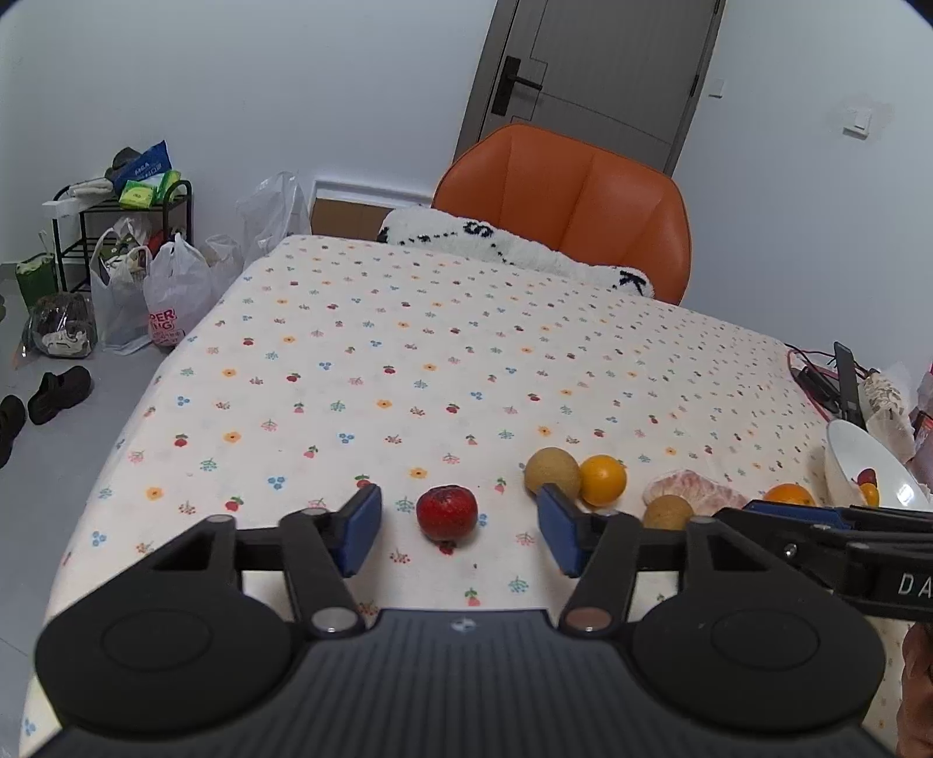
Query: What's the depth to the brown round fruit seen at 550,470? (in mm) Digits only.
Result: 189
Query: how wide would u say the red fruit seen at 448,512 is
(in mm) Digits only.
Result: 23
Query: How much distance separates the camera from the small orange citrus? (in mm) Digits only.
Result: 194
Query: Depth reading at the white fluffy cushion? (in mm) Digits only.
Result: 692
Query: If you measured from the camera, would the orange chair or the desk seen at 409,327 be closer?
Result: desk
